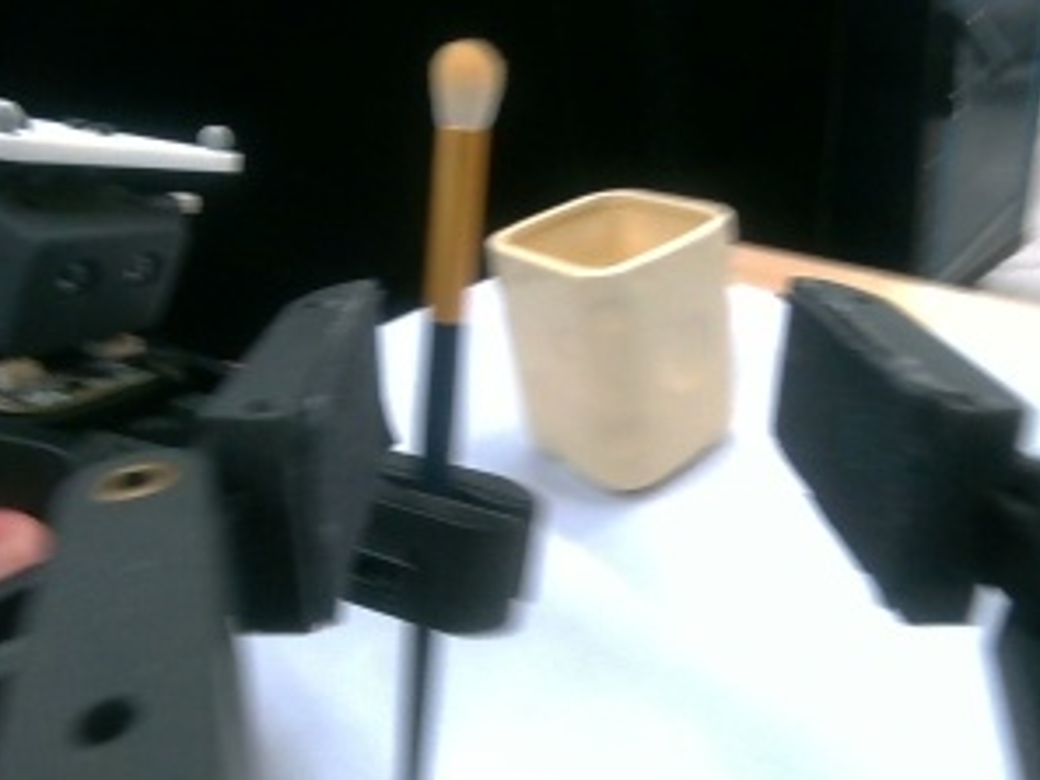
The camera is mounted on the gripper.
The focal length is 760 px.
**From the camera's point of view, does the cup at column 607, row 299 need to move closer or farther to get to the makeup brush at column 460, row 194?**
closer

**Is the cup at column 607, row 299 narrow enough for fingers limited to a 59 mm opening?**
no

